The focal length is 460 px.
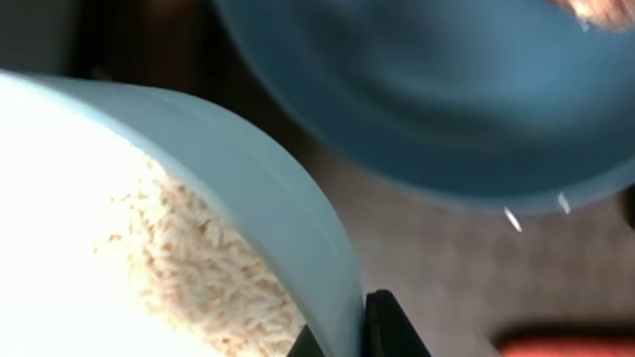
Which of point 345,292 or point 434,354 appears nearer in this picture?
point 345,292

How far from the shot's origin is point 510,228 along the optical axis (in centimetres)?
20.1

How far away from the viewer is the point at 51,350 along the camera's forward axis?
116 millimetres

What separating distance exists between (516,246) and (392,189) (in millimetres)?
63

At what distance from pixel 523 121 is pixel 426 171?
0.187ft

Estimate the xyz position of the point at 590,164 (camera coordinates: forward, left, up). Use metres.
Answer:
(0.156, -0.097, 0.005)

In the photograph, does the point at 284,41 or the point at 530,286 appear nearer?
the point at 284,41

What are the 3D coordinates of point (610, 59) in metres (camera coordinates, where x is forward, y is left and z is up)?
(0.178, -0.122, 0.049)

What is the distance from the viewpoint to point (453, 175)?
0.161m

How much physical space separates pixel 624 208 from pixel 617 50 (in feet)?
0.242

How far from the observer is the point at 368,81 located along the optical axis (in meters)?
0.182

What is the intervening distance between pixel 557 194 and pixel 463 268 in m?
0.065

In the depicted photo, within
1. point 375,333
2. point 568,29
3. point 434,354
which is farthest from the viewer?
point 434,354

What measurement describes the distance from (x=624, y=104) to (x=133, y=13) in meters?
0.196

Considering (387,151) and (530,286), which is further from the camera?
(530,286)

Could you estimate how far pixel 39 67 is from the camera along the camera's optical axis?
0.184 m

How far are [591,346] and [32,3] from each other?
0.268m

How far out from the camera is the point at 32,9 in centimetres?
18.2

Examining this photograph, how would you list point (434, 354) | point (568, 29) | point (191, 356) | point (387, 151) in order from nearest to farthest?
point (191, 356) < point (387, 151) < point (568, 29) < point (434, 354)

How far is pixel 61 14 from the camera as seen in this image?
183 millimetres

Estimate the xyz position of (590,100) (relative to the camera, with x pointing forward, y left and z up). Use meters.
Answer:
(0.177, -0.111, 0.032)

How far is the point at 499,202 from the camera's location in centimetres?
15.0

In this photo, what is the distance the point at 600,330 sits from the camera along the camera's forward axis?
0.207 meters
